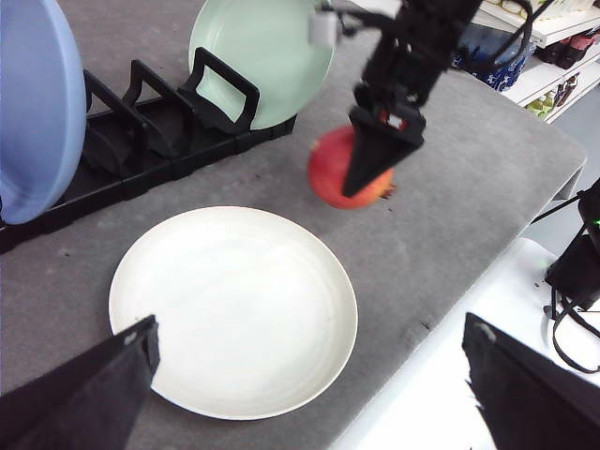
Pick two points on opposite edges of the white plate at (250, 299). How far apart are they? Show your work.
Actual size: about 19.9 cm
Opposite edges: (172, 218), (301, 404)
Size in the image = sqrt((301 - 172)^2 + (404 - 218)^2) = 226 px
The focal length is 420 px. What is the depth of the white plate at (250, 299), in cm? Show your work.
Distance from the camera = focal length * actual size / size in the image = 420 * 19.9 / 226 = 37.0 cm
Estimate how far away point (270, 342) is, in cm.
35.9
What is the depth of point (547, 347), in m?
0.45
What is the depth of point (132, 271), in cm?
35.2
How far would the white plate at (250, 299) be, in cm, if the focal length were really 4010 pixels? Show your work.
Distance from the camera = focal length * actual size / size in the image = 4010 * 19.9 / 226 = 353.1 cm
